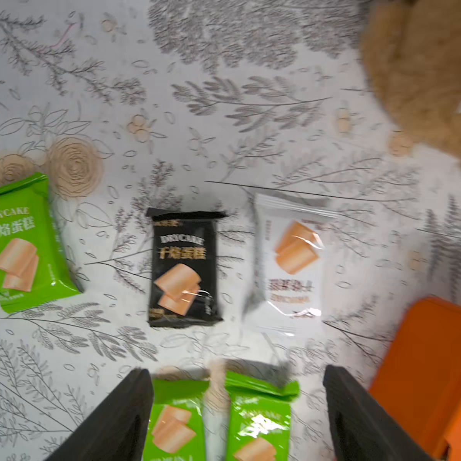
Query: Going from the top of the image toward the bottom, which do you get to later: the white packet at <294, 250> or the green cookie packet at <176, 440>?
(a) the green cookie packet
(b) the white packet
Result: a
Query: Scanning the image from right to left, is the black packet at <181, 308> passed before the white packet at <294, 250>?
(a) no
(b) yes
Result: a
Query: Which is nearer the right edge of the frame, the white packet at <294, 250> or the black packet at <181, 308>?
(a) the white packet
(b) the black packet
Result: a
